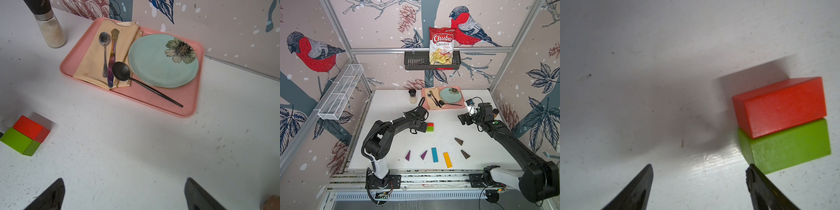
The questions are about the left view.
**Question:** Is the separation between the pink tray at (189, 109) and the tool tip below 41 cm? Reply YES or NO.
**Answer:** YES.

